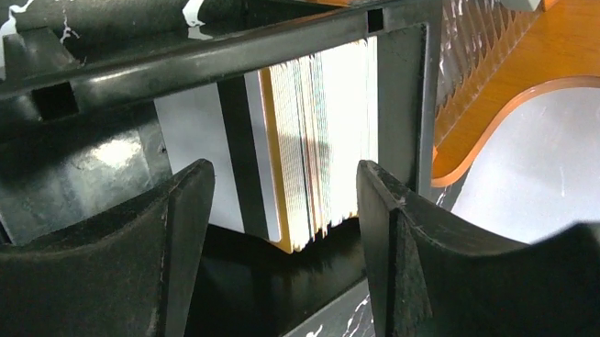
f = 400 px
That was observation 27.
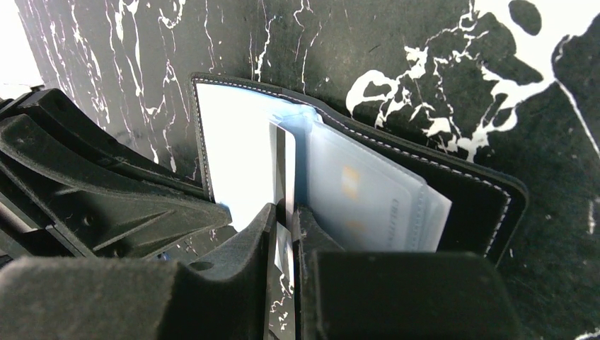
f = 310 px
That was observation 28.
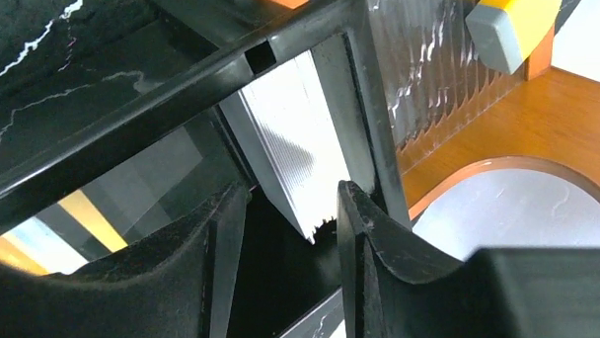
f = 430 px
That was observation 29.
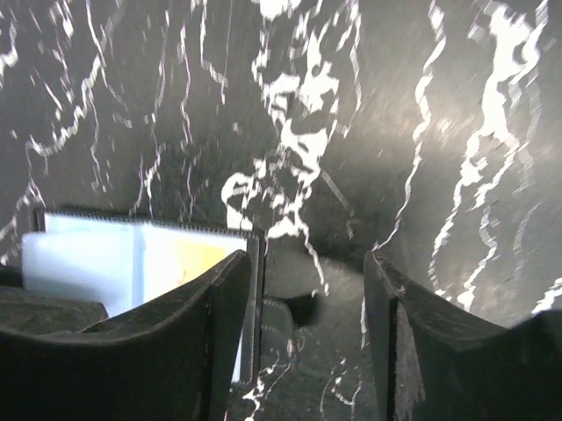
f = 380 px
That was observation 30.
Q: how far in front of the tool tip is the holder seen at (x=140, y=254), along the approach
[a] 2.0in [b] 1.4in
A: [a]
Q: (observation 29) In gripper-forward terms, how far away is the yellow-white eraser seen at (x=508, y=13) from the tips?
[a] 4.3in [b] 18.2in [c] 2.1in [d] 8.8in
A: [a]
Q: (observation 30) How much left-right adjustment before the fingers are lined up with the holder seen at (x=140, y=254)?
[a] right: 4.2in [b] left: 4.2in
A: [b]
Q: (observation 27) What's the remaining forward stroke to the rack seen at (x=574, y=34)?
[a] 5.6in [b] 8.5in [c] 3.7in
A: [a]
